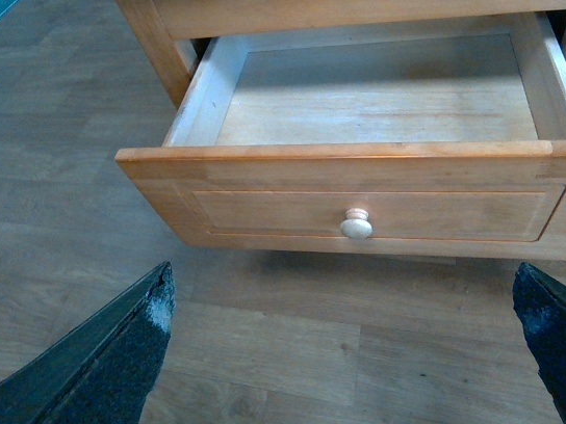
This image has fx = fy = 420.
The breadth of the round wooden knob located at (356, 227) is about 0.9 in.
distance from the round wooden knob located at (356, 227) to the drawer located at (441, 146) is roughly 3.8 in
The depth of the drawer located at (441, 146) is 10.6 in.
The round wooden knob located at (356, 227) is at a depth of 12.9 in.
